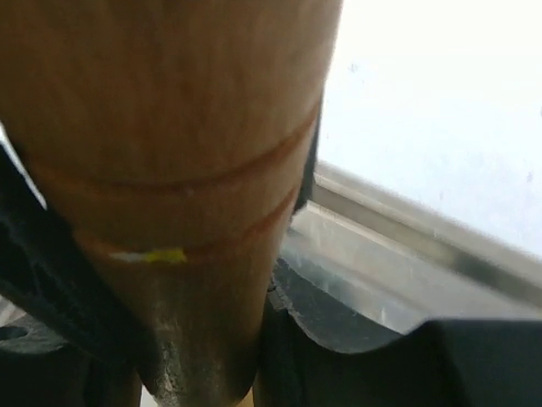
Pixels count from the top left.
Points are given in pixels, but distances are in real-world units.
| measured distance the spot at [466, 353] to the spot at [97, 285] | 1.7 in |
| Euclidean the spot at [441, 187]–the spot at [464, 304] | 2.4 in |
| the spot at [441, 187] range from camera | 10.3 in |
| which nearer the spot at [531, 251] or the spot at [97, 285] | the spot at [97, 285] |
| the spot at [466, 353] or the spot at [464, 304] in front | the spot at [466, 353] |
| sensor-to-spot at [357, 211] distance | 10.0 in |
